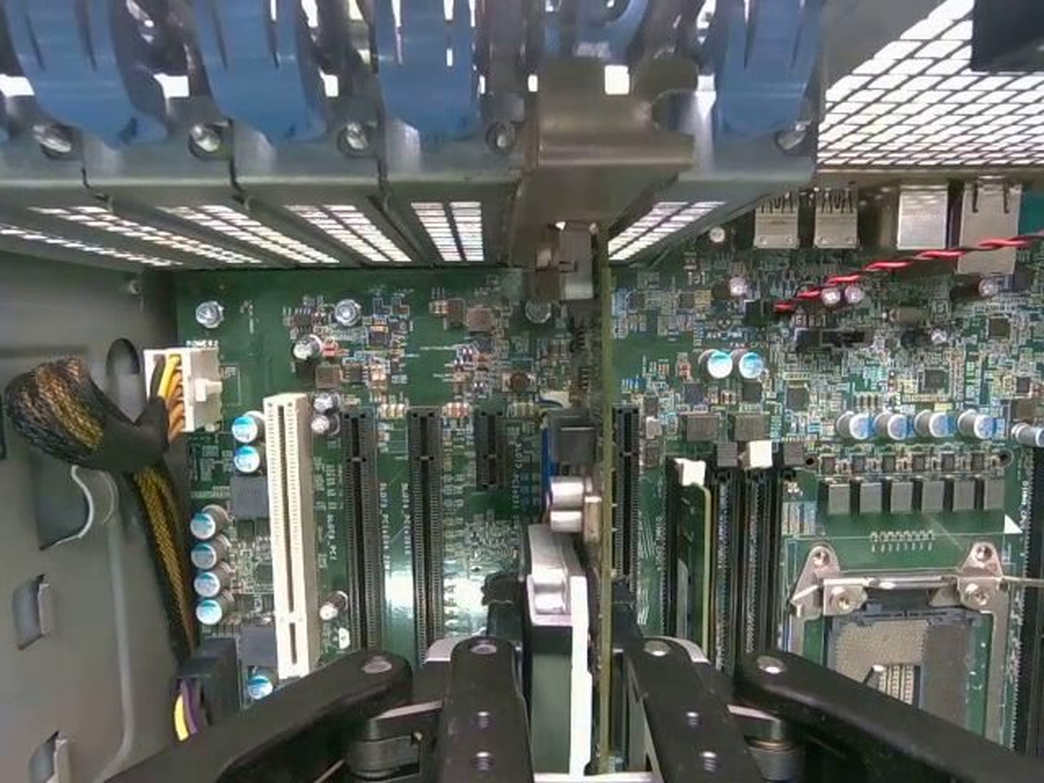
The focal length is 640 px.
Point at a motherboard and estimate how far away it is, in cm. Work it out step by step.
Location: (821, 472)
Edge pixels: (189, 460), (1030, 498)
Span in the image = √((1030 - 189)² + (498 - 460)²) = 842 px
True span ≈ 27.4 cm
Depth = focal length · true span / span in the image = 640 · 27.4 / 842 = 20.8 cm
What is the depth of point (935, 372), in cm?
20.7
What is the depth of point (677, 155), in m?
0.087
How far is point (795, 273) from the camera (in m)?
0.201
